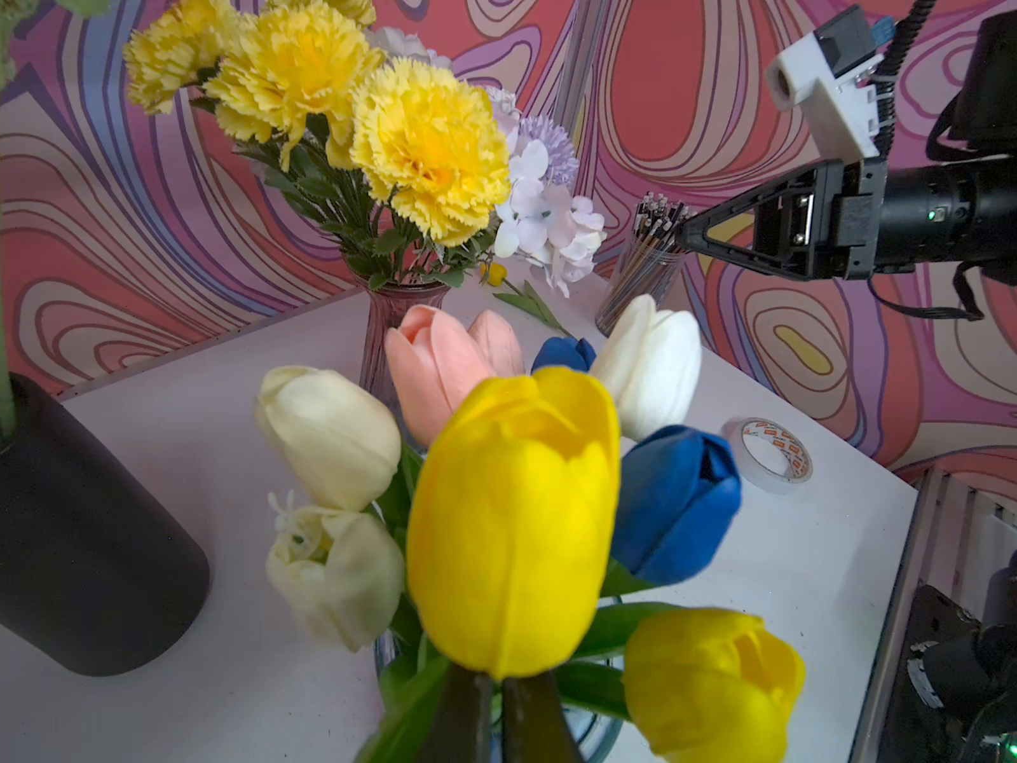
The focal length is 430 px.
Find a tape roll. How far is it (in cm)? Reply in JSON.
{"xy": [761, 430], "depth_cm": 55.3}
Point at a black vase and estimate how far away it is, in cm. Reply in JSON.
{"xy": [37, 531], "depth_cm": 21.1}
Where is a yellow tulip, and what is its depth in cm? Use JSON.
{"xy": [714, 676], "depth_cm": 9.3}
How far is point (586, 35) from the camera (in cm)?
69.0
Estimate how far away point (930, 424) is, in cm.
57.0
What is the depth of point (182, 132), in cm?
42.9
